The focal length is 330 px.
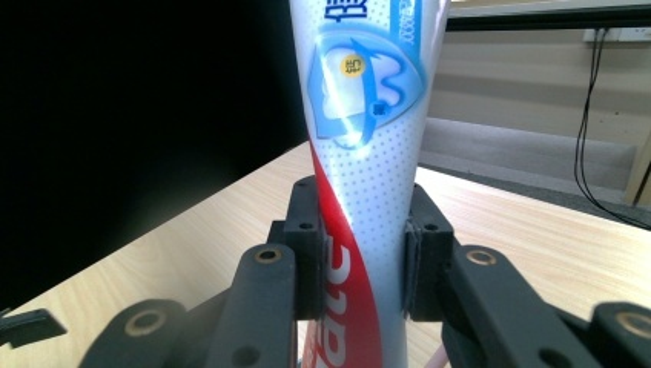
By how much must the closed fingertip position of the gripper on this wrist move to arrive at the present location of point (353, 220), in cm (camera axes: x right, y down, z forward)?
(-0.2, 0.2, -3.3)

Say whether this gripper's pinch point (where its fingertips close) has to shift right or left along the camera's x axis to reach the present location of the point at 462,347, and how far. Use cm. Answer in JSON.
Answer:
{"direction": "right", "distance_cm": 1.9}

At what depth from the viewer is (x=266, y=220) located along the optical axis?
450 mm

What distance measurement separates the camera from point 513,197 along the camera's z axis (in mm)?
400

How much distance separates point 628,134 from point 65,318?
1.474 metres

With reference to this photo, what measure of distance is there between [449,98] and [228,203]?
3.861 ft

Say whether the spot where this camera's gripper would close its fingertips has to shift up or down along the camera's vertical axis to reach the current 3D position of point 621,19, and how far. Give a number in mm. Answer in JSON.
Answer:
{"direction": "up", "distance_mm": 349}

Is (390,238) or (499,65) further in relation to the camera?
(499,65)

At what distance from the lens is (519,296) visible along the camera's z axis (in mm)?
60

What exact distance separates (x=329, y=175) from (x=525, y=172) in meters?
1.487

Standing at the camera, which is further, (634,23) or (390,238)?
(634,23)

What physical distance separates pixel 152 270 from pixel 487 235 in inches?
15.42

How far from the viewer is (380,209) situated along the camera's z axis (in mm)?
79

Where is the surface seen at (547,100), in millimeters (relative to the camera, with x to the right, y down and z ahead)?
(775, -290, 1154)

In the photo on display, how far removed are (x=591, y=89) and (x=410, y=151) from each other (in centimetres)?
131.0

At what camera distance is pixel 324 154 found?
3.04 inches

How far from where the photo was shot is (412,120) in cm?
7.5

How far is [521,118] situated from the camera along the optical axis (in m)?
1.244

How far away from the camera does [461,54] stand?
1.264 metres

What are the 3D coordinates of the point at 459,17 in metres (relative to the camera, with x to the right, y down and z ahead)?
(0.366, -0.450, 0.898)

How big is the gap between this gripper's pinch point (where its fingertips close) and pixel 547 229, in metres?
0.329

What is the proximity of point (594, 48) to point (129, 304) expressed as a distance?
132.9 centimetres

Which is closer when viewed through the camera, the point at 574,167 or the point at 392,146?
the point at 392,146

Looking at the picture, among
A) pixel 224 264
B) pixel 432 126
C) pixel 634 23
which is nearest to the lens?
pixel 224 264

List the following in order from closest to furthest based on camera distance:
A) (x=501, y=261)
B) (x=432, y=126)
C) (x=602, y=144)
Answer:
1. (x=501, y=261)
2. (x=602, y=144)
3. (x=432, y=126)

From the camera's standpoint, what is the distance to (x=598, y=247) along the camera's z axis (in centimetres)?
31.8

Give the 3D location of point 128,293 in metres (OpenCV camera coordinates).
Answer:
(-0.226, 0.127, 0.381)
